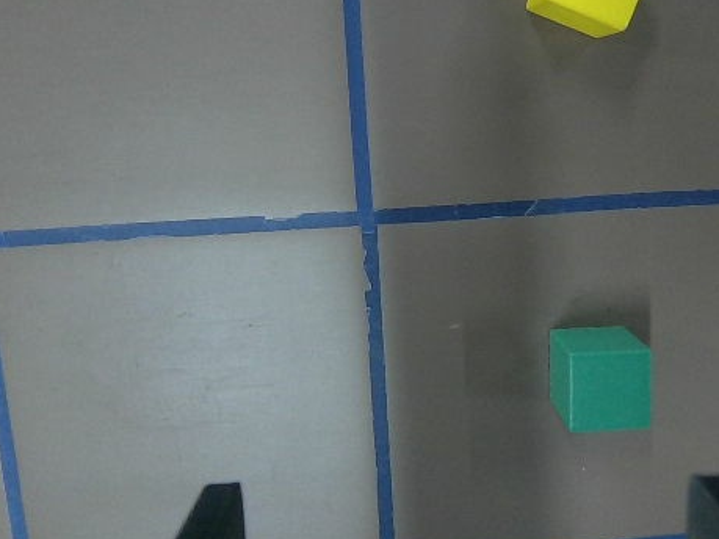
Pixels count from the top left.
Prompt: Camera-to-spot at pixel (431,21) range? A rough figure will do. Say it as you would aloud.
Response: Forty-two centimetres.

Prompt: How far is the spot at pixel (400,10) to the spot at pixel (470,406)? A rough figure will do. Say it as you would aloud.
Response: Twenty-five centimetres.

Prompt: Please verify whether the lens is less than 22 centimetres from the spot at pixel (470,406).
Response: No.

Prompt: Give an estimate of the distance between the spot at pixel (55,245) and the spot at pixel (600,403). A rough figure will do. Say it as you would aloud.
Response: Thirty-four centimetres.

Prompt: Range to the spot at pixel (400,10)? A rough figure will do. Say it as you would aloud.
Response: Forty-two centimetres.

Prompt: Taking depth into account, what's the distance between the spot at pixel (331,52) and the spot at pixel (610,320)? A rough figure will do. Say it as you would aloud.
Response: Twenty-four centimetres.

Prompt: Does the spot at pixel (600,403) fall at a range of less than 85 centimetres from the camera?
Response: Yes.

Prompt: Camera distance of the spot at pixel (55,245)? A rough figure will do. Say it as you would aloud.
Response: Forty-six centimetres.

